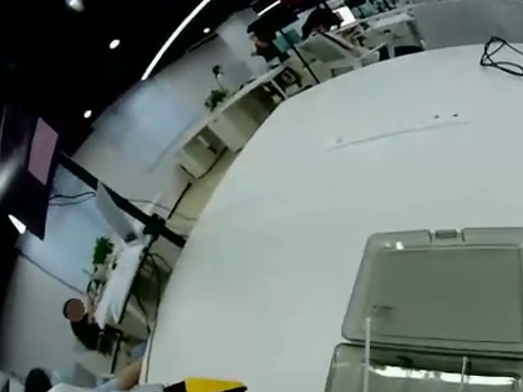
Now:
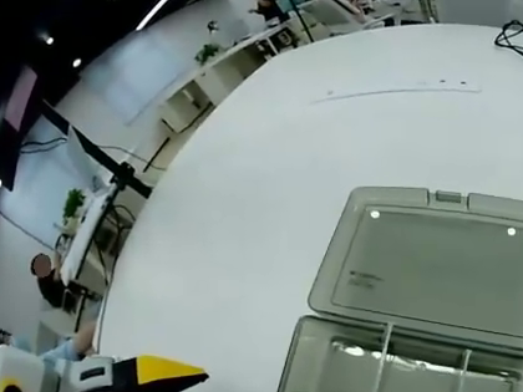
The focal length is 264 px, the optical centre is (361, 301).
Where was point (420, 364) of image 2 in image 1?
[434, 374]
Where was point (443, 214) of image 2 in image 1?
[444, 248]
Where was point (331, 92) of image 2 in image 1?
[340, 140]
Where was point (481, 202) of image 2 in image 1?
[474, 234]
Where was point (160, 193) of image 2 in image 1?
[194, 243]
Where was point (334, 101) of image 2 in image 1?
[343, 149]
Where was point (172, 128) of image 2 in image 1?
[192, 174]
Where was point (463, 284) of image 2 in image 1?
[463, 305]
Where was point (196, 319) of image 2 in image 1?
[244, 354]
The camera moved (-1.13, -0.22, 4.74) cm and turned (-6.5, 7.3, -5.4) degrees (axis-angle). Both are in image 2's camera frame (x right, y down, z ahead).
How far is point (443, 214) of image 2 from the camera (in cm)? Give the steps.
In image 1: (444, 248)
Lens distortion: too large to triangulate
Estimated depth: about 19.3 cm
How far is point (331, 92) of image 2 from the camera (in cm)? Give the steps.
In image 1: (340, 140)
Lens distortion: too large to triangulate
Estimated depth: about 35.9 cm
